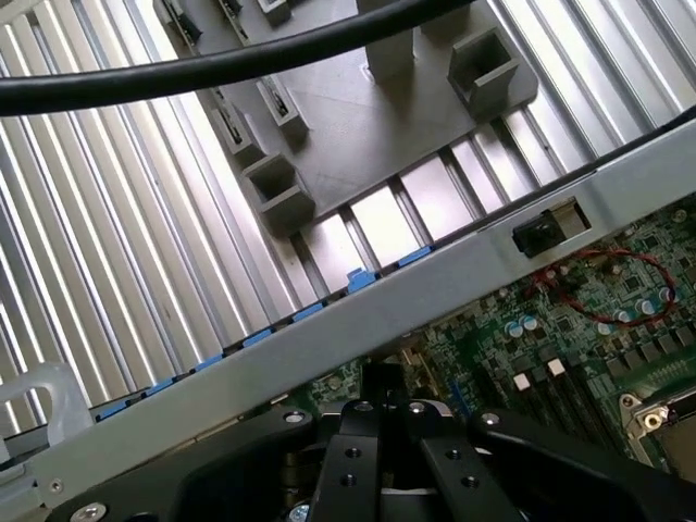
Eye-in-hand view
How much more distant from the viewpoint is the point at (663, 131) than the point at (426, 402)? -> 0.129 m
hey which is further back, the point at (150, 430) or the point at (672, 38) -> The point at (672, 38)
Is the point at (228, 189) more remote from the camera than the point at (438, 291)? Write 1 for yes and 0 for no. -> 1
